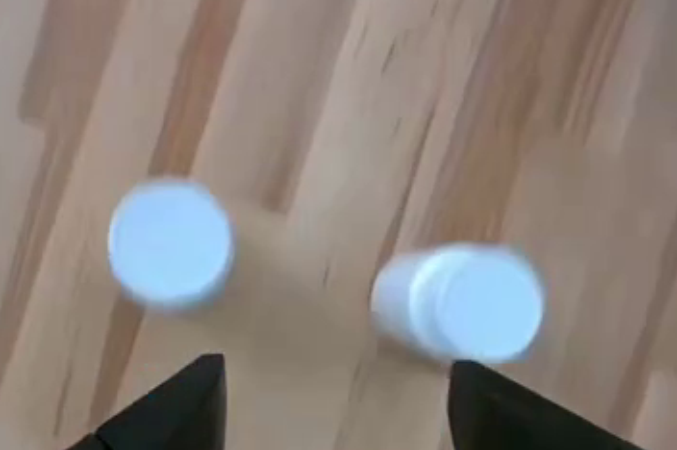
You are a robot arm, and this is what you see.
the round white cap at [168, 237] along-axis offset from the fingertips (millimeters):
78
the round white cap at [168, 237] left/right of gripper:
left
